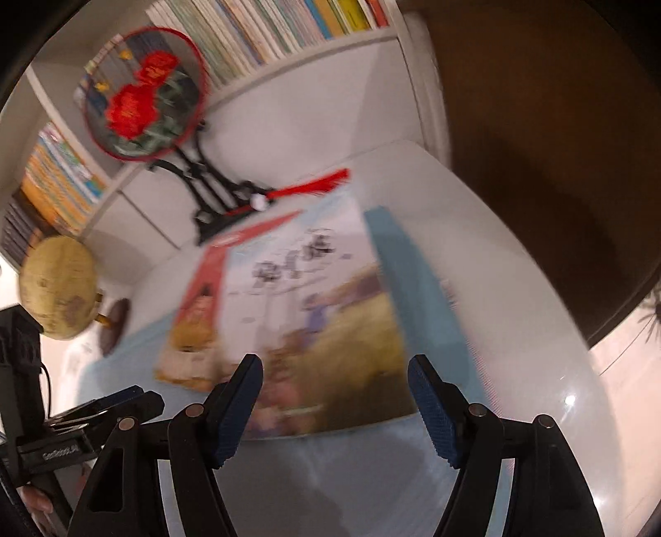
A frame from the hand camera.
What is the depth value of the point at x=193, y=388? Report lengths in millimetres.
about 216 mm
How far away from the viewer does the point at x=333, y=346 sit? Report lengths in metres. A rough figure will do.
about 0.19 m
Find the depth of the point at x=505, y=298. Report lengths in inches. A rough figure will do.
about 7 in
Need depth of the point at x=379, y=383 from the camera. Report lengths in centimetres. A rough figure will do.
about 16 cm
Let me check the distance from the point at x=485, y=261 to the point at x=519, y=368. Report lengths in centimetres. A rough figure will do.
about 10 cm
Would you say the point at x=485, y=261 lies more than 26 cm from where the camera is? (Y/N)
N
